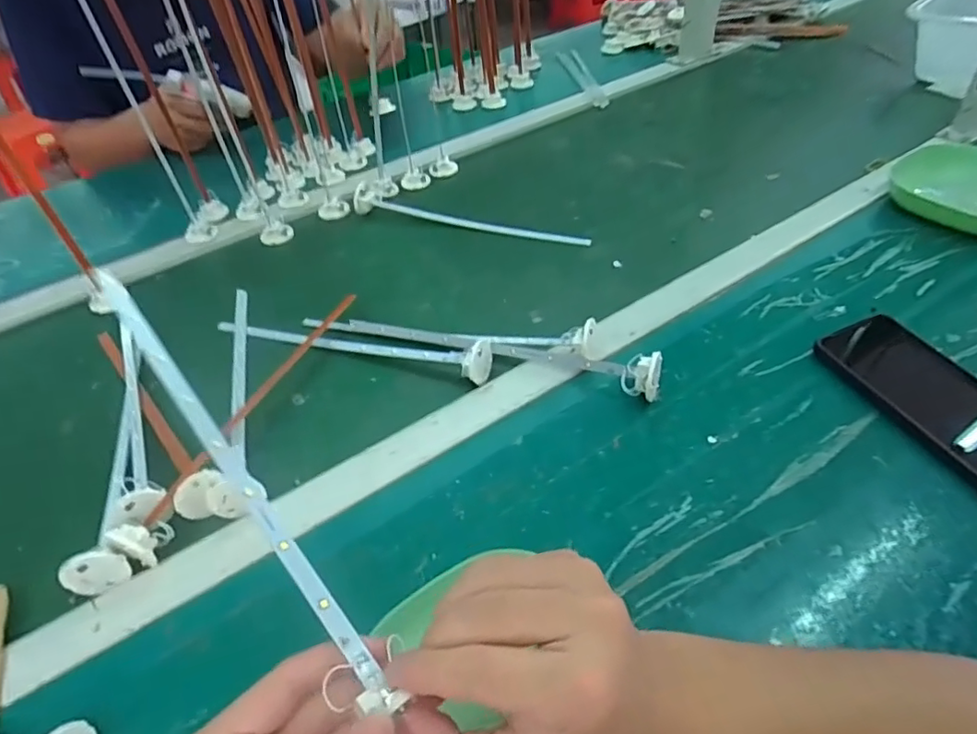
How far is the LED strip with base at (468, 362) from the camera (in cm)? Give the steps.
Endpoints: (221, 330), (491, 353)
Physical span ~ 25.0 cm
Span in pixels = sqrt((491 - 221)**2 + (353 - 330)**2) = 271 px
Focal length ~ 580 px
Distance = focal length * physical span / span in pixels = 580 * 25.0 / 271 = 53.5 cm
